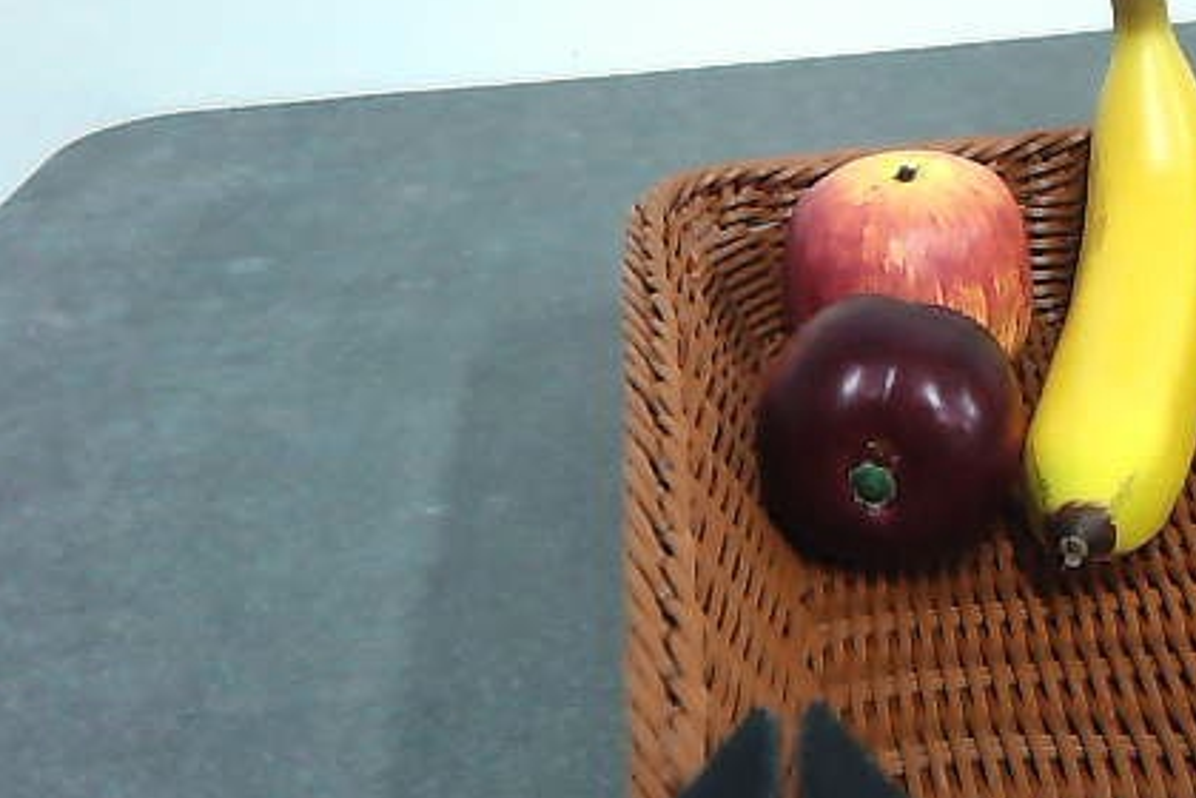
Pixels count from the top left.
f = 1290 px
Measuring each object's horizontal distance from the right edge of the image, which is farther, the yellow banana or the dark red round fruit seen at (892, 420)? The dark red round fruit.
For someone standing opposite the camera and facing it, is the yellow banana to their left or right of the dark red round fruit seen at (892, 420)? Left.
